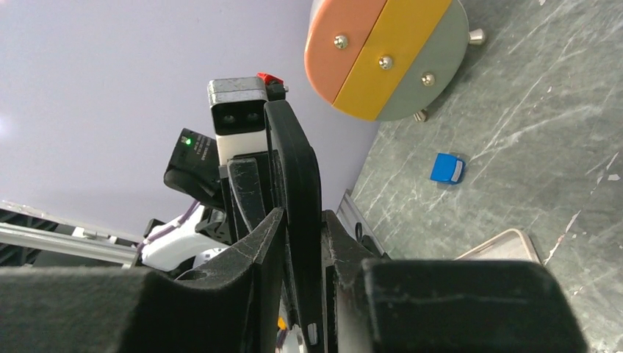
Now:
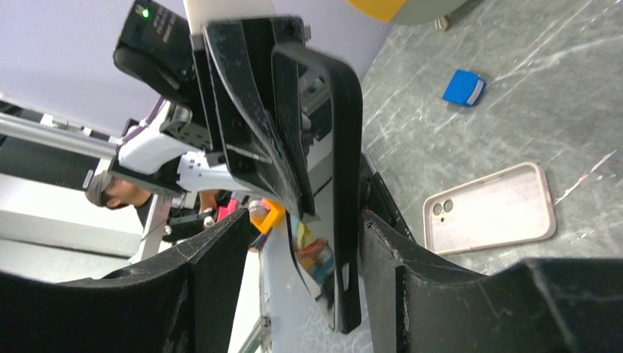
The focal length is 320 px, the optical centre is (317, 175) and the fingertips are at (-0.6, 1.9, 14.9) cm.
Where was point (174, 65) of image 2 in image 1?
[210, 176]
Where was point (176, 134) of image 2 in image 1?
[212, 234]
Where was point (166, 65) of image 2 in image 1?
[204, 179]
